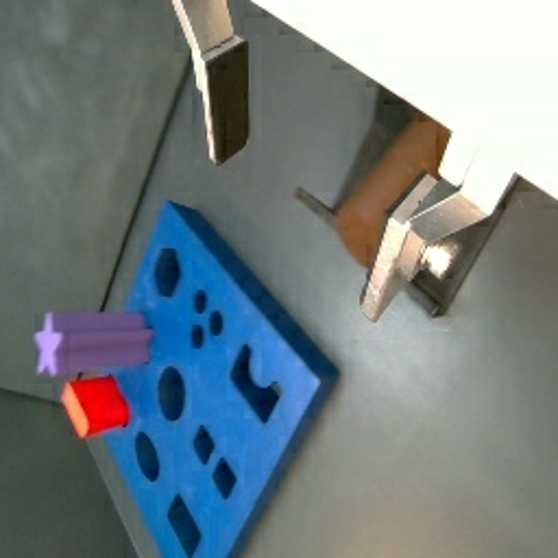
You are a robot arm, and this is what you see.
[request] Calculate the distance from the surface at column 319, row 362 to the surface at column 190, row 334.
(A) 13.4 centimeters
(B) 21.5 centimeters
(C) 8.3 centimeters
[reply] (A) 13.4 centimeters
[request] What distance is the surface at column 321, row 142 from the camera at?
(A) 14.3 centimeters
(B) 9.3 centimeters
(C) 33.8 centimeters
(D) 22.0 centimeters
[reply] (C) 33.8 centimeters
[request] please estimate depth for the surface at column 480, row 386
(A) 26.0 centimeters
(B) 13.9 centimeters
[reply] (A) 26.0 centimeters
[request] The surface at column 227, row 308 and the surface at column 511, row 323: which is further from the camera?
(A) the surface at column 227, row 308
(B) the surface at column 511, row 323
[reply] (A) the surface at column 227, row 308
[request] Determine the distance from the surface at column 347, row 402 to the surface at column 227, row 308.
(A) 26.8 centimeters
(B) 12.9 centimeters
[reply] (B) 12.9 centimeters
